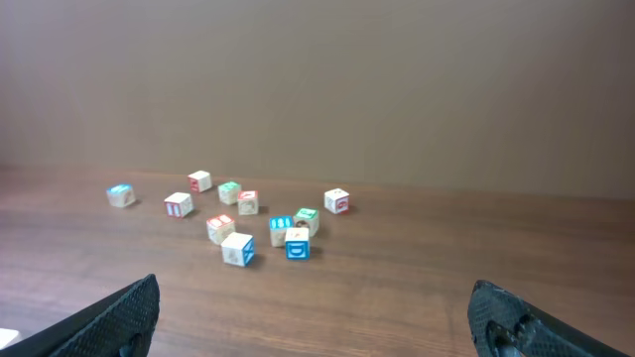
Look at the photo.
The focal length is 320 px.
### open gripper how much for the cat cube at (x=180, y=204) (m)?
0.043

### Please tell me the depth of the cat cube at (x=180, y=204) as seen from the camera. (in m)
0.525

